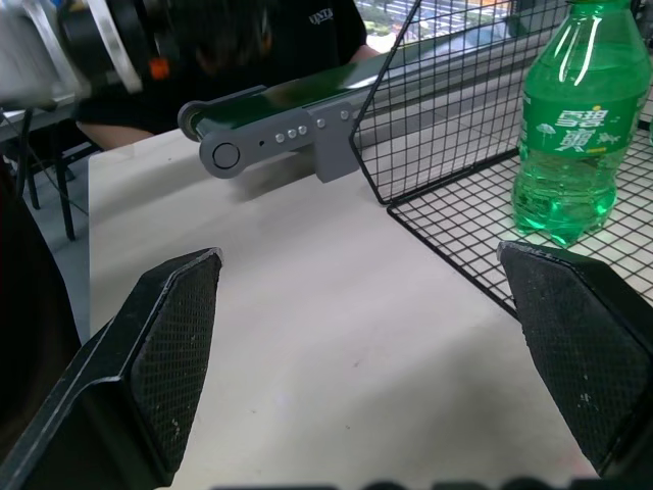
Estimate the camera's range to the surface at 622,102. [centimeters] ~20.5 cm
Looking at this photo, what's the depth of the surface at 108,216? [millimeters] ~403 mm
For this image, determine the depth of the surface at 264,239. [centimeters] ~32.7 cm
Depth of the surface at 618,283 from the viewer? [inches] ~2.7 in
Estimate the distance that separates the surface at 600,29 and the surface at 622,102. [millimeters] ~38 mm
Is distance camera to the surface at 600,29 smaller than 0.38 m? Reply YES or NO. YES
